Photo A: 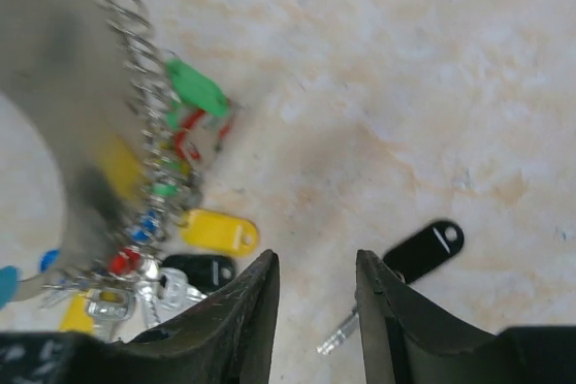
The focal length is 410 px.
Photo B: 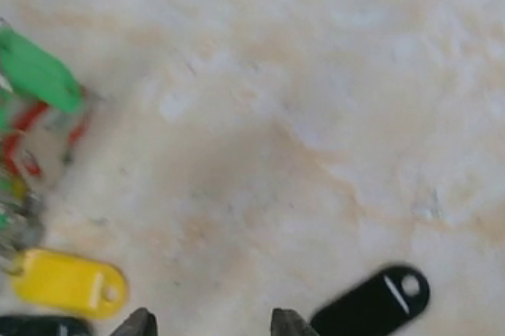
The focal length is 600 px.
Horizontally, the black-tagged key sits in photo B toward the right.
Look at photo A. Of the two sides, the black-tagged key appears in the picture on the right.
